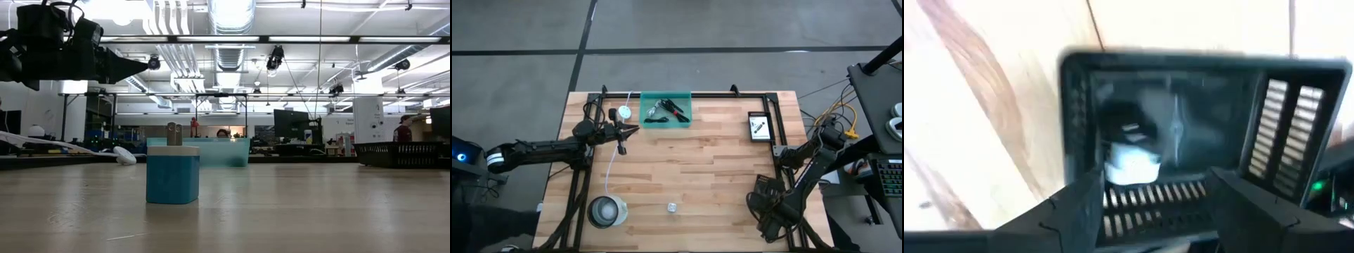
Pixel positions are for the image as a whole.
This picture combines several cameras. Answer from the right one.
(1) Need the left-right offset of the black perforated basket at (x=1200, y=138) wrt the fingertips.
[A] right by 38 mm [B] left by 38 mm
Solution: A
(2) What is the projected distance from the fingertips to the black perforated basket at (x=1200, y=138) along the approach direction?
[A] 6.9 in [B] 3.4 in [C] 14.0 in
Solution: B
